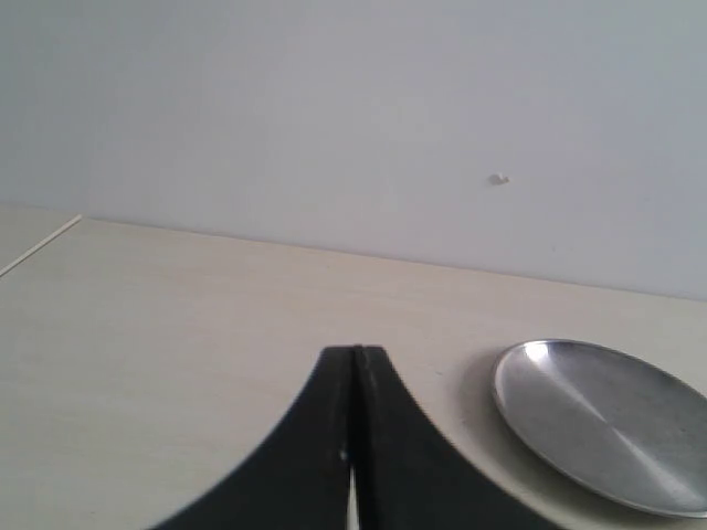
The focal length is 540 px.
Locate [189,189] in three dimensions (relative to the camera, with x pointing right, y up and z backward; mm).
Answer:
(-206, 65, -694)

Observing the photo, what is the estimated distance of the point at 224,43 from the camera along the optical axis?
0.613 m

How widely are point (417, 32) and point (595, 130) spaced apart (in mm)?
235

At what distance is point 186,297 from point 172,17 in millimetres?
309

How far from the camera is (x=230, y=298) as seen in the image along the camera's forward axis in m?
0.574

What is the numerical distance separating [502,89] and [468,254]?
0.211 metres

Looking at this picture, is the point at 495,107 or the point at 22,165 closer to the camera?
the point at 495,107

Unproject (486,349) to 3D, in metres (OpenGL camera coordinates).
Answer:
(0.135, -0.109, -0.542)

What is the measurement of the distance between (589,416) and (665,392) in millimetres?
87

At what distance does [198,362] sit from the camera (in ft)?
1.542

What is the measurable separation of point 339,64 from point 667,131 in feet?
1.251

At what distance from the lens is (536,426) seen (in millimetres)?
441

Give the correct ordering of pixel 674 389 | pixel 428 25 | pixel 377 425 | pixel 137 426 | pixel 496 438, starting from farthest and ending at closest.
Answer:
pixel 428 25 → pixel 674 389 → pixel 496 438 → pixel 137 426 → pixel 377 425

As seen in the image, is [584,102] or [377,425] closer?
[377,425]

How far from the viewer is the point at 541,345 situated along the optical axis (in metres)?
0.523

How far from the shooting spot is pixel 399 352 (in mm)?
519

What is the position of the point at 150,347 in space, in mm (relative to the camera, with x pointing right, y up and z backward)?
(-177, -94, -483)

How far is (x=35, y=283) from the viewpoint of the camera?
55.9 cm

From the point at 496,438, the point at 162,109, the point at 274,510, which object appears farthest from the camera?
the point at 162,109

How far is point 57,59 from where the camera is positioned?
2.073ft

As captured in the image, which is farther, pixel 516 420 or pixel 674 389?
pixel 674 389

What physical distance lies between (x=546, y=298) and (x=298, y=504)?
2.121 ft

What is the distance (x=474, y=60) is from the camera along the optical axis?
60.5cm
